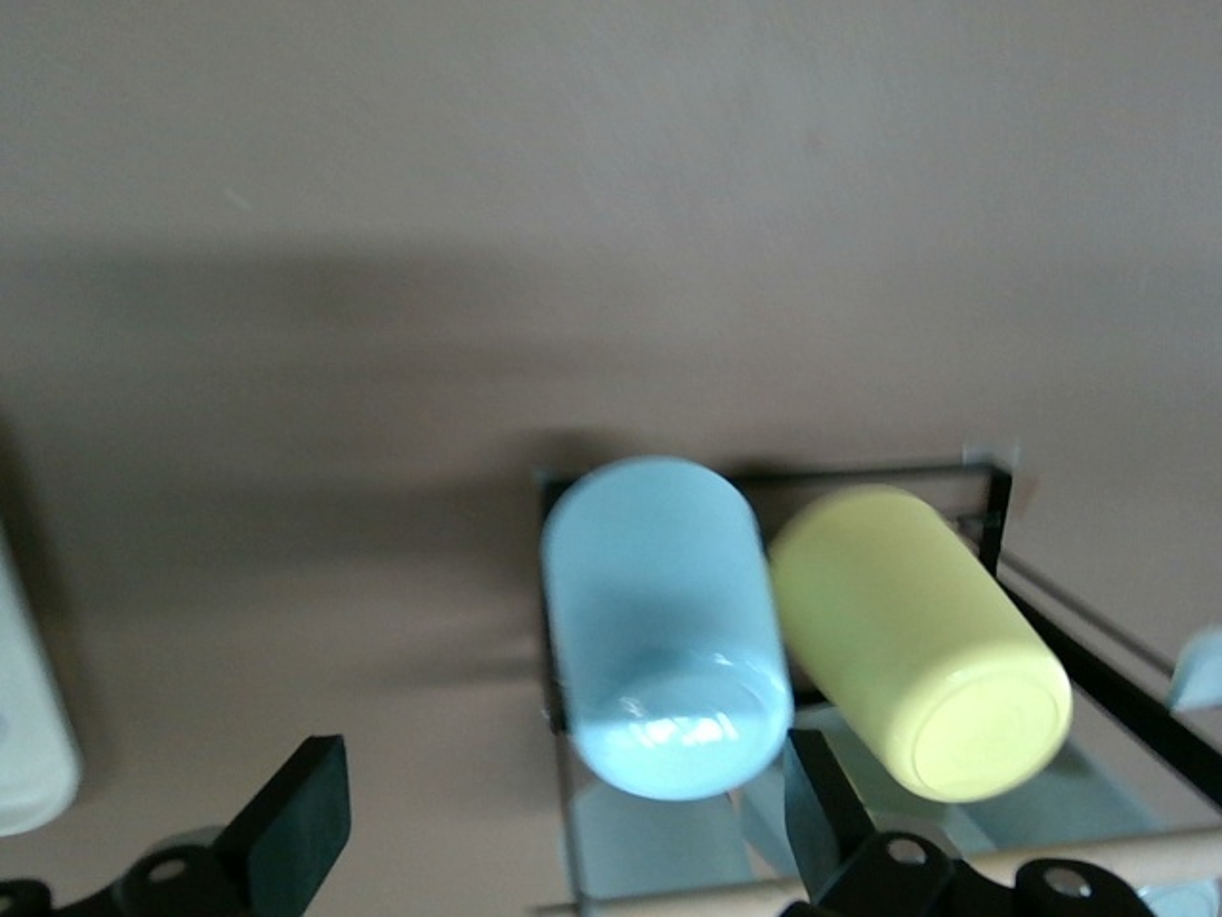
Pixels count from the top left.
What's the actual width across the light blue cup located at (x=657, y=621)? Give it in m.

0.067

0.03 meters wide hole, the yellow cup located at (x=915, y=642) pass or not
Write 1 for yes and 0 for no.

0

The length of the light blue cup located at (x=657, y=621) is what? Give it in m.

0.107

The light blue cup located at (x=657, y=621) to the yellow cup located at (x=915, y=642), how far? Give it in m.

0.077

